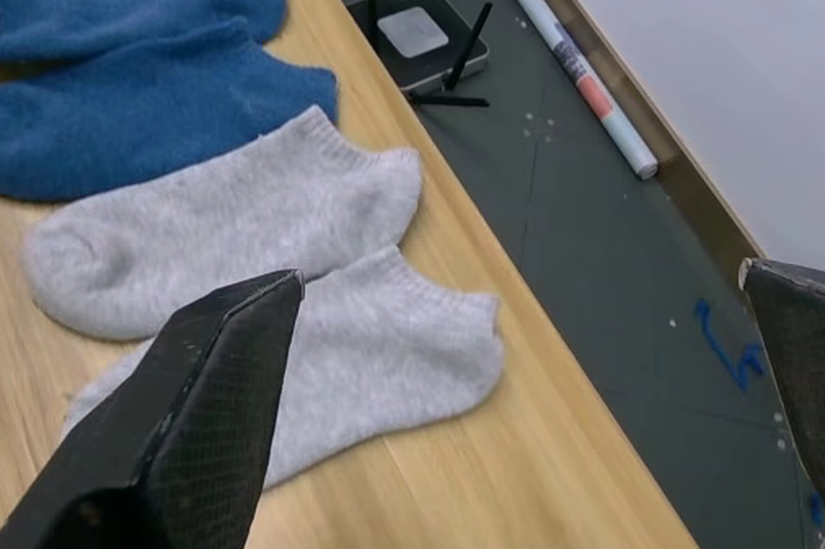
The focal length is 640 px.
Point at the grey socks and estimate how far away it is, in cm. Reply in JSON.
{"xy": [229, 228], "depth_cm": 31.6}
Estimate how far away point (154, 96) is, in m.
0.35
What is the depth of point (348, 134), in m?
0.37
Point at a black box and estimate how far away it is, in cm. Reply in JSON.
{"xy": [418, 28], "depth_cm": 120.5}
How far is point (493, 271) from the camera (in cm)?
35.1
